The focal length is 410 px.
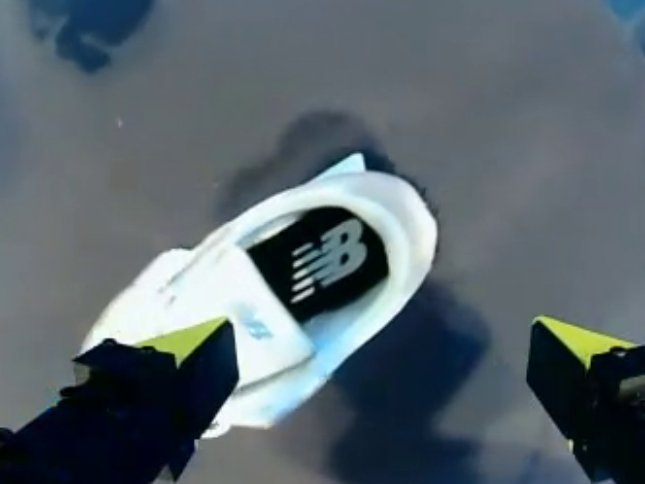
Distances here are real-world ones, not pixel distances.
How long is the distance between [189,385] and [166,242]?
230 mm

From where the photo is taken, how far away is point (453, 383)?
0.959ft

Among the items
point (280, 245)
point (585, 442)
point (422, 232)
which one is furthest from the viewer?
point (280, 245)

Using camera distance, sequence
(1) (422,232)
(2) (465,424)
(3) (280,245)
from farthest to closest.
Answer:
1. (2) (465,424)
2. (3) (280,245)
3. (1) (422,232)

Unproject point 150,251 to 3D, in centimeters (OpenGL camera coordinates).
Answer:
(-13.3, -1.2, -29.8)

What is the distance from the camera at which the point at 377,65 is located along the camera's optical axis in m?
0.27

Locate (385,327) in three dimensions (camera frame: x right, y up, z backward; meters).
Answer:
(0.044, -0.063, -0.291)

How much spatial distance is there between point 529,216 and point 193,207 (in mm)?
248

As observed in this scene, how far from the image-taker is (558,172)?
27.2 cm

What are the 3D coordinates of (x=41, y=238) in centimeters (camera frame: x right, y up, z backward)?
(-25.3, -0.9, -30.6)

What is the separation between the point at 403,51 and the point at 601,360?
0.859 feet

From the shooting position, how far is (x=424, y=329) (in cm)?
29.0

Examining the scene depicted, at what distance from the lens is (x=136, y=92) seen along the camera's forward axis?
289 mm

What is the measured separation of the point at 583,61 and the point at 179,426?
0.35 meters

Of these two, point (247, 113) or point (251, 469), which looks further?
point (251, 469)

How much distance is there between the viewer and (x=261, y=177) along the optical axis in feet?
0.94

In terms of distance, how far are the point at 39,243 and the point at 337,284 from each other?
27.1 centimetres

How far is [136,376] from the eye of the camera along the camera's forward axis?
0.245 ft

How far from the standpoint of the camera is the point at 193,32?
0.924ft

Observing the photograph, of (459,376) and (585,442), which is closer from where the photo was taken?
(585,442)

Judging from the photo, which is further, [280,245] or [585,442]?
[280,245]

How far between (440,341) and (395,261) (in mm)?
134

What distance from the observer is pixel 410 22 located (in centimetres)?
26.9
